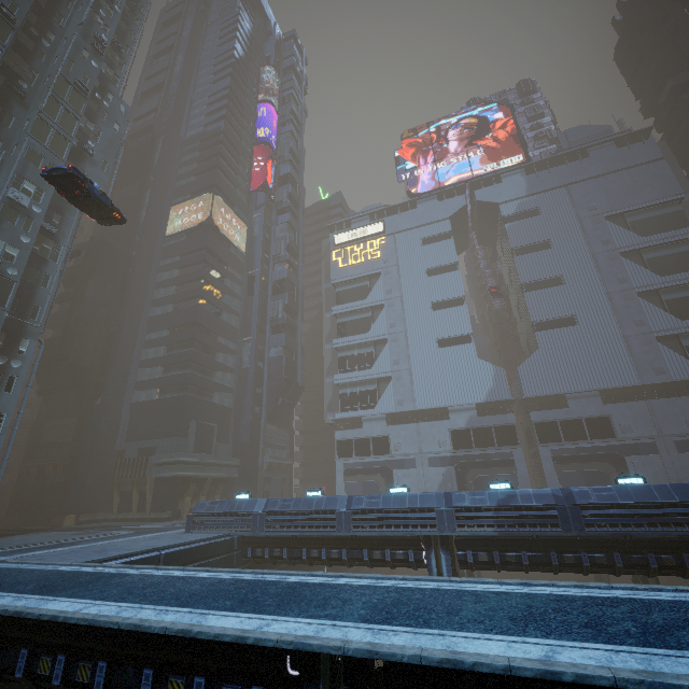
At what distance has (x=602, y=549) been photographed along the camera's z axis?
16.8m

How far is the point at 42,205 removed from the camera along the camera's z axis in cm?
2833

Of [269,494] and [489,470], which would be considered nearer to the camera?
[489,470]

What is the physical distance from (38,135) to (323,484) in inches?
2320

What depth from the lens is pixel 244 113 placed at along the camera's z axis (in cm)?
6625

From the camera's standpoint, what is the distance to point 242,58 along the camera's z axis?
6950 centimetres

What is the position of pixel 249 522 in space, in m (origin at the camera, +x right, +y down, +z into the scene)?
(-6.32, 11.82, 22.86)

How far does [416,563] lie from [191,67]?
295 ft

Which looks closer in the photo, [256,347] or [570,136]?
[256,347]

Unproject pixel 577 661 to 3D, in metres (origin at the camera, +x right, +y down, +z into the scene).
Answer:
(3.35, 4.56, 4.96)

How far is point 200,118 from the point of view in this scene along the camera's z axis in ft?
204

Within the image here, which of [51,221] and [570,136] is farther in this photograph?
[570,136]

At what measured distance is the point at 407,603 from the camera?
7637 mm

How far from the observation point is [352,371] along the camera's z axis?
53.2m

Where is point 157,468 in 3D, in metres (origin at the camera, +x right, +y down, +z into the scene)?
(-20.11, 13.39, 37.09)

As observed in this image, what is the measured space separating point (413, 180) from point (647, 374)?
148 feet

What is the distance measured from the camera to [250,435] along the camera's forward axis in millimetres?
46156

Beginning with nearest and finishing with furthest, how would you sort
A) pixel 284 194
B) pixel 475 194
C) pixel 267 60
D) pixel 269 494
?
1. pixel 269 494
2. pixel 475 194
3. pixel 284 194
4. pixel 267 60

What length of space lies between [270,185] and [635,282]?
195 feet

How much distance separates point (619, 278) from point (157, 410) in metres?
59.6

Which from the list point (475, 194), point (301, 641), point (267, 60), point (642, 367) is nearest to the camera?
point (301, 641)

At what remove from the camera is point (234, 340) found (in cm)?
5106

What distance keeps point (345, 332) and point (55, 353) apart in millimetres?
37790
